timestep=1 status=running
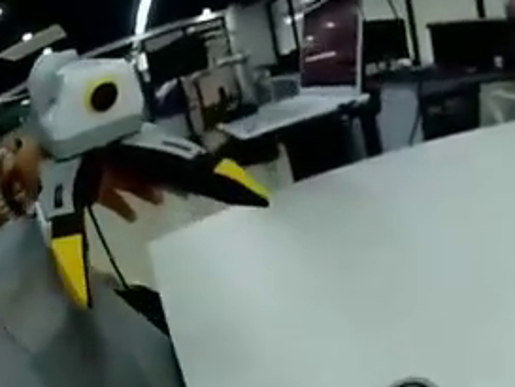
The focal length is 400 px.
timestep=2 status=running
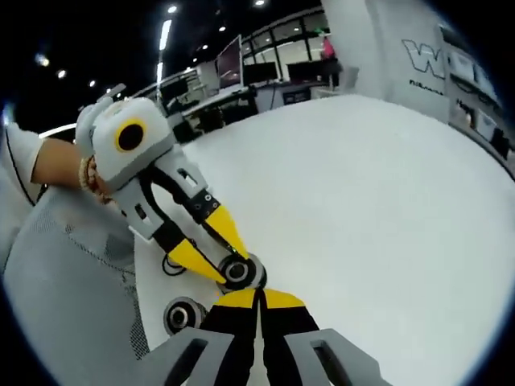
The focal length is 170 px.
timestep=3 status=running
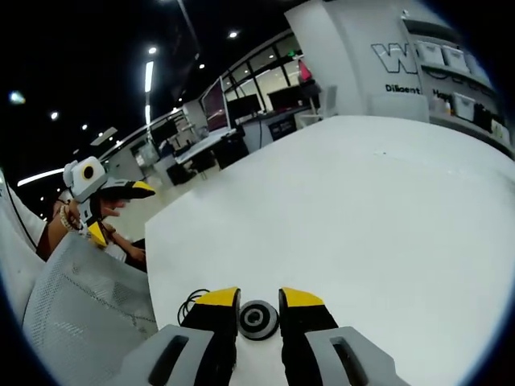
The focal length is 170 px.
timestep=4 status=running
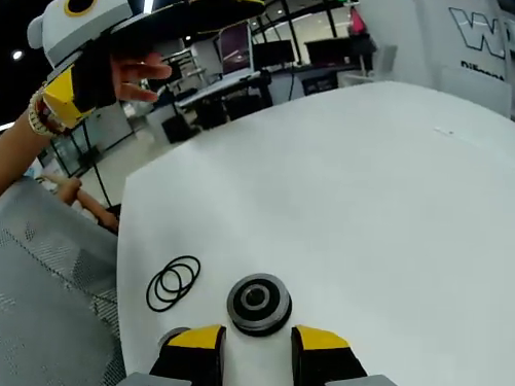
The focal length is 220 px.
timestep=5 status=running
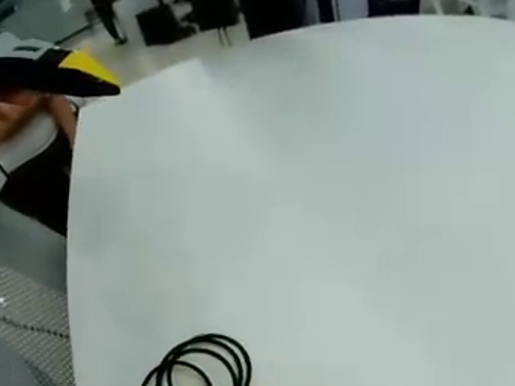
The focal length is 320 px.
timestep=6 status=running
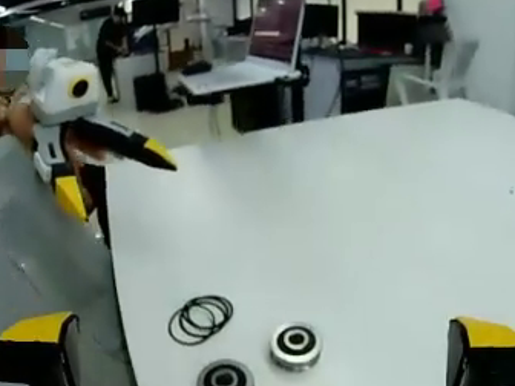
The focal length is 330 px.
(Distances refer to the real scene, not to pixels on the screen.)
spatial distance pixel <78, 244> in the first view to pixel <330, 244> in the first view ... 309 millimetres
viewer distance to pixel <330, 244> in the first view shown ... 462 millimetres
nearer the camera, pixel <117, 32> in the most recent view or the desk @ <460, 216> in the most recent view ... the desk @ <460, 216> in the most recent view
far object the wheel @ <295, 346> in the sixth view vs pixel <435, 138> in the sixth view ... pixel <435, 138> in the sixth view
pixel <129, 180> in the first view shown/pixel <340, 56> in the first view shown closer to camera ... pixel <129, 180> in the first view shown
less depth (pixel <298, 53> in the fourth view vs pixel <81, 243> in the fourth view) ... pixel <81, 243> in the fourth view
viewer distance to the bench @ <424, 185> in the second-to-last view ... 207 millimetres
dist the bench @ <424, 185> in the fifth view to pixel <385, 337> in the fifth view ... 117 millimetres
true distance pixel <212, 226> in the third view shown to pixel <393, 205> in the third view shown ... 329 millimetres
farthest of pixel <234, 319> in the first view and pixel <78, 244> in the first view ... pixel <234, 319> in the first view
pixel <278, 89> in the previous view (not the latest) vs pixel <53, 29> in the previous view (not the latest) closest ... pixel <278, 89> in the previous view (not the latest)
